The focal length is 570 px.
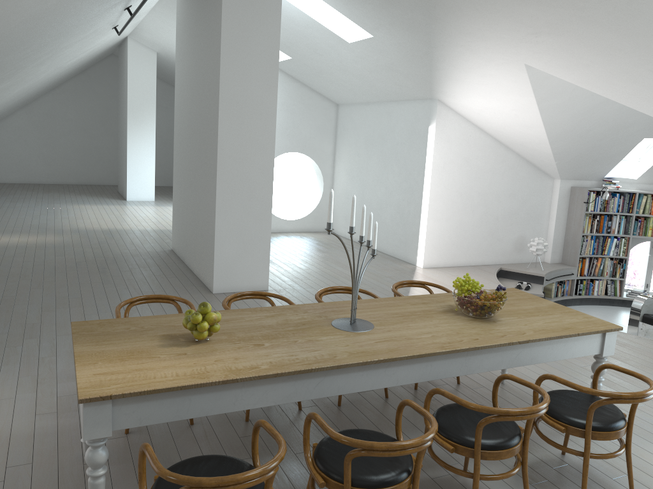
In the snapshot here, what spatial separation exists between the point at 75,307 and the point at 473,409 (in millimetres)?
4673

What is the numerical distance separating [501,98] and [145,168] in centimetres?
1021

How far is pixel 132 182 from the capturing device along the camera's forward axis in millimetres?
14719

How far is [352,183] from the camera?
1095 centimetres

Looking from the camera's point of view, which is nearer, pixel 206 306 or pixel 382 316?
pixel 206 306

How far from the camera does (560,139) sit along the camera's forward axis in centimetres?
816

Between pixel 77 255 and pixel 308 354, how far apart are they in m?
6.46

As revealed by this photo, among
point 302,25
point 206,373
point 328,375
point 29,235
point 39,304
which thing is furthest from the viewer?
point 29,235

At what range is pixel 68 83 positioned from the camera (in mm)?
17333

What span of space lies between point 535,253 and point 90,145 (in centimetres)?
1421

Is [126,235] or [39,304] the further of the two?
[126,235]

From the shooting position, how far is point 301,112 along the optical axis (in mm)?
11157

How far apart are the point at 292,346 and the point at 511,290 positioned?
227 cm

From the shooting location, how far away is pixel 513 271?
925 cm

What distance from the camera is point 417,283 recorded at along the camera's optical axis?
5.00 m

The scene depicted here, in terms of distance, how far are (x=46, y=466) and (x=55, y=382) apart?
3.71 feet

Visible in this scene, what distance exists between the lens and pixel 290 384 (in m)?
2.80

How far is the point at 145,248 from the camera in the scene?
907cm

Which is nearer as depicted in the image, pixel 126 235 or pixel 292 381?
pixel 292 381

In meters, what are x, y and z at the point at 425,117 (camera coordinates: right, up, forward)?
(1.53, 1.72, 8.80)

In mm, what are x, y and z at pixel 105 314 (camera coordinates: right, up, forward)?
(-2272, -893, 5813)

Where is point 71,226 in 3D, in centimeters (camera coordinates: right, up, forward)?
(-480, 2, 1061)

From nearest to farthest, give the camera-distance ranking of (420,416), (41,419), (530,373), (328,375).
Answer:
(328,375), (41,419), (420,416), (530,373)
